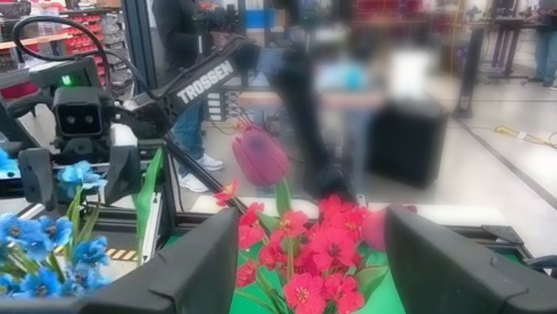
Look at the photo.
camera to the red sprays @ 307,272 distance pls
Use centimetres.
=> 28.6 cm
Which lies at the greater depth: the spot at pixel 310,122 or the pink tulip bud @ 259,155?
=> the spot at pixel 310,122
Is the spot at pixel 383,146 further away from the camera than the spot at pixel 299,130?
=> yes
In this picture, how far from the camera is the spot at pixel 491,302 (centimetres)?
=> 6.1 cm
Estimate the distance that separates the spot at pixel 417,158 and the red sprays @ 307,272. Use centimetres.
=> 267.8 cm
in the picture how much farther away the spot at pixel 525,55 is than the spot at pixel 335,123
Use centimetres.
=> 215.4 cm
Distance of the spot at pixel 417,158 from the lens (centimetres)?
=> 276.2 cm
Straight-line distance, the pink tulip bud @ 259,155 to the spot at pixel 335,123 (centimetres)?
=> 311.5 cm
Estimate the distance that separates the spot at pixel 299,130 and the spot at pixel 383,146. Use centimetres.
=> 243.5 cm
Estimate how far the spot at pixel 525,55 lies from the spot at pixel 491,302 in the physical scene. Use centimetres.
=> 666.8 cm
